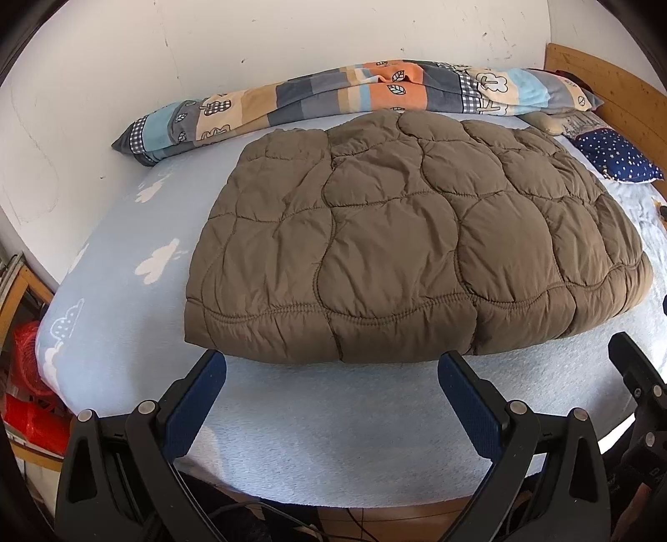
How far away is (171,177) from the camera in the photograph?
597 mm

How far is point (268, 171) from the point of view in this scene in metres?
0.258

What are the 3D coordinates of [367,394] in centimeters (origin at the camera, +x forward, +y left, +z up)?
(19.5, -2.9, -9.6)

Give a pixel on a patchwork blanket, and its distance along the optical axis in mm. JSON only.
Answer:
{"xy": [333, 96], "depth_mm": 614}

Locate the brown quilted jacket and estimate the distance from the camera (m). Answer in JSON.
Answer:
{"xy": [409, 242], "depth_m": 0.174}

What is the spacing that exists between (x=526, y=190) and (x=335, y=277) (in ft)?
0.674

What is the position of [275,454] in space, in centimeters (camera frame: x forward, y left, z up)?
(17.2, 4.7, -14.6)

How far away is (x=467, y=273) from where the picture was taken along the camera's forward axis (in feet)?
0.509

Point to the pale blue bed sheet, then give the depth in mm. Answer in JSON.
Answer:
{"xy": [316, 437], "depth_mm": 179}

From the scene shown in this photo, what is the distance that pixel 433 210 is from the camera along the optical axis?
0.183 metres

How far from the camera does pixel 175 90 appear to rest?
0.846 metres

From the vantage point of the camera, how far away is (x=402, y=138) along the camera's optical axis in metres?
0.246

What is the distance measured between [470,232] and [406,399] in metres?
0.140

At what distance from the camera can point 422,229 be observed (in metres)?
0.176

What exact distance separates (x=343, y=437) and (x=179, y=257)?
0.330 metres

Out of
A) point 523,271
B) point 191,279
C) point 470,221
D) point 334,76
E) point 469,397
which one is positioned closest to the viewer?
point 469,397

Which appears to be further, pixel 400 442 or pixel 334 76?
pixel 334 76

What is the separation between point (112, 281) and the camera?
13.46 inches

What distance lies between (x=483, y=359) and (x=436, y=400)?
0.187 ft

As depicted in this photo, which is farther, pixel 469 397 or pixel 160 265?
pixel 160 265
